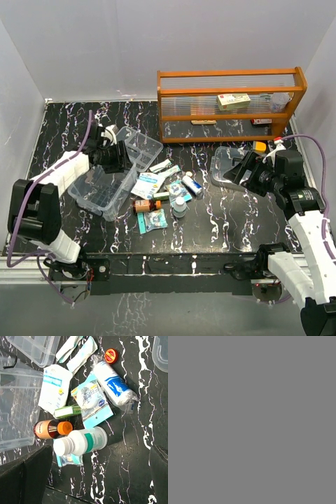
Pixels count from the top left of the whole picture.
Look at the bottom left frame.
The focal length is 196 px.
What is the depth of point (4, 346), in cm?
58.8
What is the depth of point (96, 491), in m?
0.415
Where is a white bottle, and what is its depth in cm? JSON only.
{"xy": [82, 442], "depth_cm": 32.9}
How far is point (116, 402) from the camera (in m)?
0.325
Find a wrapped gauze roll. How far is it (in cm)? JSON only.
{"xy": [111, 384], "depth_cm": 32.3}
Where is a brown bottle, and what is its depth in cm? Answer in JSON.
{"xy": [52, 428], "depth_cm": 42.0}
